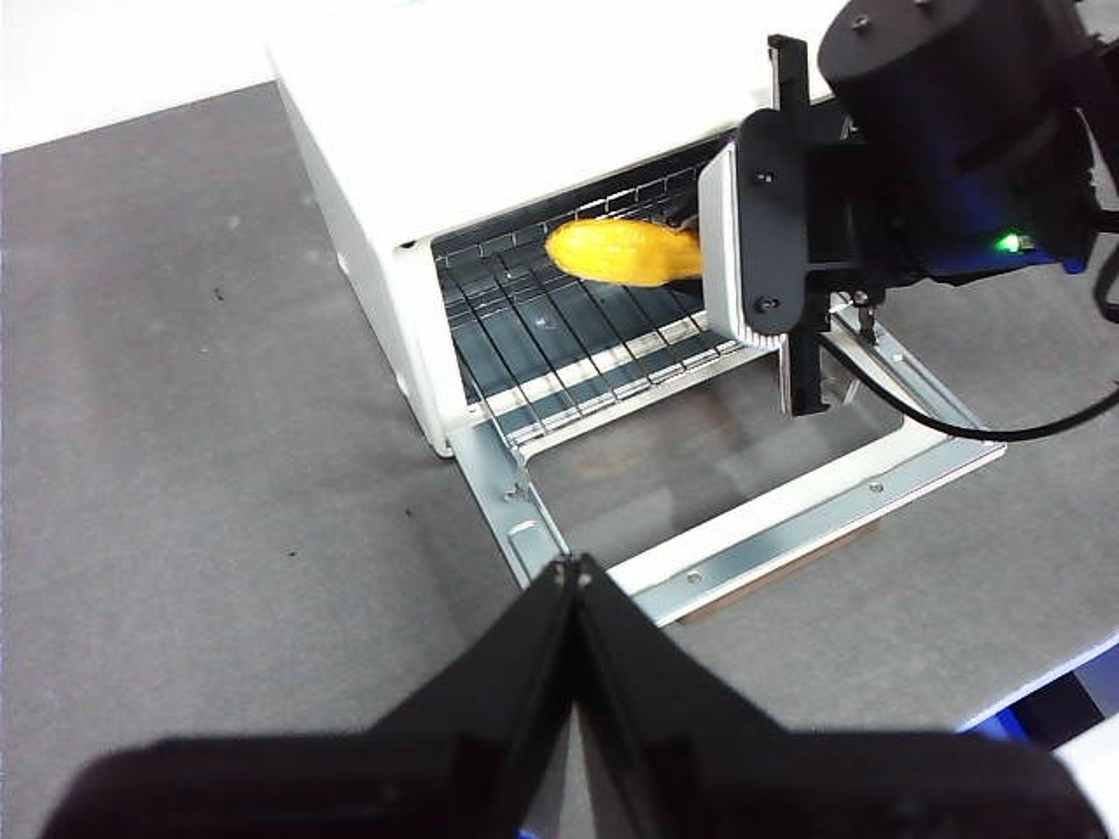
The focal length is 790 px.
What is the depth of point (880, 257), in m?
0.285
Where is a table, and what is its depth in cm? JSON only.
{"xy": [194, 402], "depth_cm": 55.0}
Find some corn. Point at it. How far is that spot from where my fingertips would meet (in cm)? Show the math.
Where the fingertips would meet: at (578, 611), depth ≈ 12.3 cm
Corn: at (621, 254), depth ≈ 36.2 cm
Ahead = object depth - fingertip depth = 36.2 - 12.3 = 23.9 cm
Right of the fingertips ≈ 2.1 cm
Down from the fingertips ≈ -10.6 cm
Straight-line distance = √(ahead² + right² + down²) = √(23.9² + 2.1² + (-10.6)²) = 26.2 cm
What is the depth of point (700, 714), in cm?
8.1
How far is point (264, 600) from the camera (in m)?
0.465
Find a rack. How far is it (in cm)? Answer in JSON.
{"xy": [577, 334], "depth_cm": 50.6}
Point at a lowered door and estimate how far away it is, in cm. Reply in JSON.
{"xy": [770, 474], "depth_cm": 50.3}
